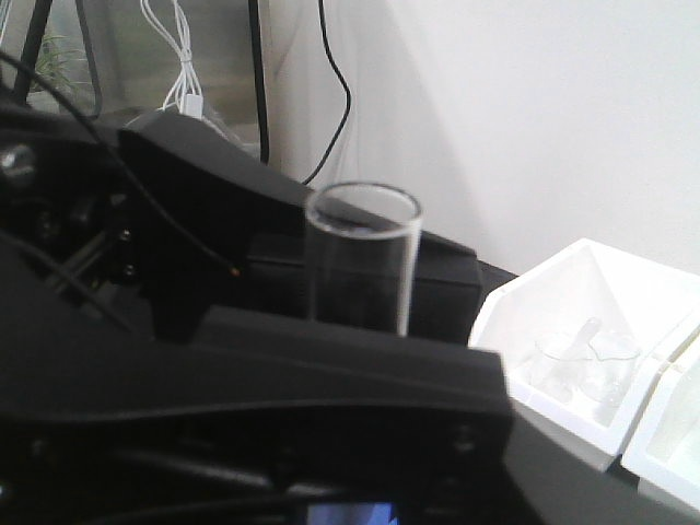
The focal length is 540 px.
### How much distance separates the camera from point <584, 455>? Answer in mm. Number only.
447

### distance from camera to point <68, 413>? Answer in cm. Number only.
6.1

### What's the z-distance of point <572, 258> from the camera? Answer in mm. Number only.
631

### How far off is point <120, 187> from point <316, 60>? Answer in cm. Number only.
89.9

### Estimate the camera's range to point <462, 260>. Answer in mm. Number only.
139

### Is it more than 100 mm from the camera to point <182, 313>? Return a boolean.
true

